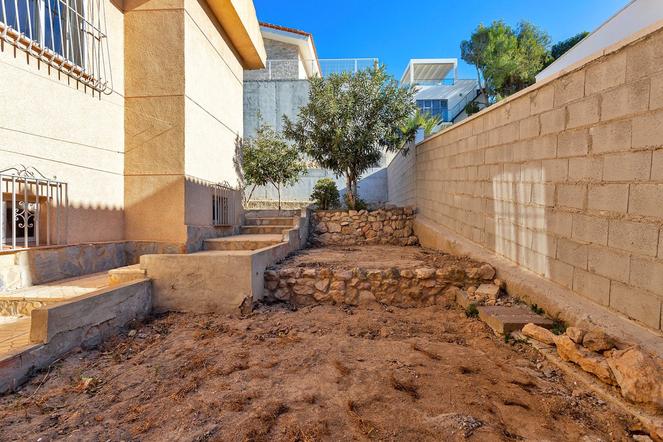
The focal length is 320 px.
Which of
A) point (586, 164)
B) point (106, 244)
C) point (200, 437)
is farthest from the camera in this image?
point (106, 244)

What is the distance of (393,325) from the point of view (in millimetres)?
3680

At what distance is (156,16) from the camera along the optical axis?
5.21 metres

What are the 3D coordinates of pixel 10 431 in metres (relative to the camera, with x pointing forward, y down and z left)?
(1.88, 1.22, 1.86)

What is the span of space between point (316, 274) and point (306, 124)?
534cm

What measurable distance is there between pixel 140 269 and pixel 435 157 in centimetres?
585

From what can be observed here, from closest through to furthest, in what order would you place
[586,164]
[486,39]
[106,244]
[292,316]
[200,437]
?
[200,437]
[586,164]
[292,316]
[106,244]
[486,39]

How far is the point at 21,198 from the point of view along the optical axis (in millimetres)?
3801

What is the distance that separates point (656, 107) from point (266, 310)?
4036 millimetres

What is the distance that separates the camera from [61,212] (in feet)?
13.8

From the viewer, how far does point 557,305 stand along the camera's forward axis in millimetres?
2984

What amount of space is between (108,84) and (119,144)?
2.89 feet

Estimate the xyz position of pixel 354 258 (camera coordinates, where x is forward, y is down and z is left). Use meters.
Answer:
(5.85, 0.68, -0.42)

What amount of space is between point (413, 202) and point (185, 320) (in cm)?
688

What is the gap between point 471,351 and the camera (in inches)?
115

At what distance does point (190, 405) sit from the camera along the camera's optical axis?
7.02ft

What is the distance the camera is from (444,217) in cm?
658

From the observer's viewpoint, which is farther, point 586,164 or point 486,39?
point 486,39

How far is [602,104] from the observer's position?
2.69 meters

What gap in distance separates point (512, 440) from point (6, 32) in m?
5.62

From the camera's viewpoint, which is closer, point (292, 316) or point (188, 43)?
point (292, 316)

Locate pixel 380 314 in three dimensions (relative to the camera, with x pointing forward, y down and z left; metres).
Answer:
(4.03, 1.15, -0.60)

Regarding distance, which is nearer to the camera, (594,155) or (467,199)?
(594,155)
